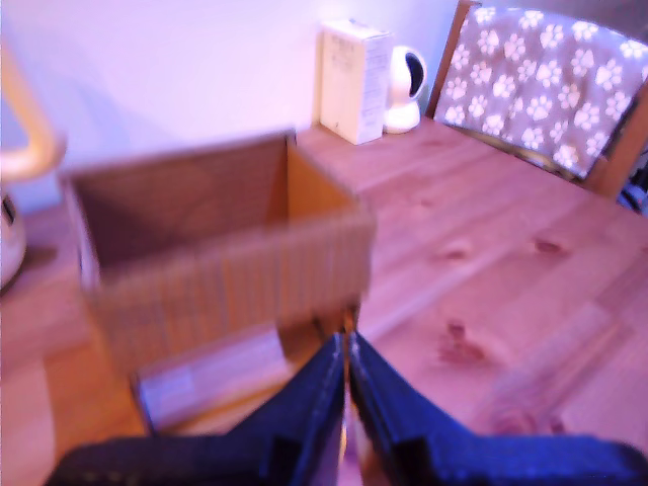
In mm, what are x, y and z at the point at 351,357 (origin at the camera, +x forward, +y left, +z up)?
(111, -6, -27)

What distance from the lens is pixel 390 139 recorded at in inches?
27.87

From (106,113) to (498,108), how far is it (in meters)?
0.549

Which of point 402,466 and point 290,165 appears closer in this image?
point 402,466

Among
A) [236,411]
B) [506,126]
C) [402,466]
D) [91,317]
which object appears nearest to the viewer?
[402,466]

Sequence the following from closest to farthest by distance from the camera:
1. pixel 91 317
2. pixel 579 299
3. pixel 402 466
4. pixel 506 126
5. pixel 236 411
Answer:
pixel 402 466, pixel 91 317, pixel 236 411, pixel 579 299, pixel 506 126

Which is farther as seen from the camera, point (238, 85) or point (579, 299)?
point (238, 85)

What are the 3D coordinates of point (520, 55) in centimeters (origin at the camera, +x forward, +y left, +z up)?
(65.9, -27.8, 27.5)

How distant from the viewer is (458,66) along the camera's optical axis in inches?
28.92

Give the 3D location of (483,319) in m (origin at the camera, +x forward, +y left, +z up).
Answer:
(0.422, -0.144, -0.067)

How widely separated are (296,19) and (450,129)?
0.299 meters

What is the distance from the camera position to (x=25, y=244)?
1.580 feet

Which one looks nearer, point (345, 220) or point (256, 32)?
point (345, 220)

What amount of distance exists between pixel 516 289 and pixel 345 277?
0.257m

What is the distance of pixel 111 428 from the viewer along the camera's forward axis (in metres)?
0.327

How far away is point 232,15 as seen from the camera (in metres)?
0.548

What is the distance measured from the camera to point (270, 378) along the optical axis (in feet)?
1.118

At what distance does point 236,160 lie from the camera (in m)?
0.311

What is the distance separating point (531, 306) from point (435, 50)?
1.759ft

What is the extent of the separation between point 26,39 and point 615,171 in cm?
69.6

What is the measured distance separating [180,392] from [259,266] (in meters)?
0.143

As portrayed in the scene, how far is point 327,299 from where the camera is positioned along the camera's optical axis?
276 mm

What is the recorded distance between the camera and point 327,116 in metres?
0.714
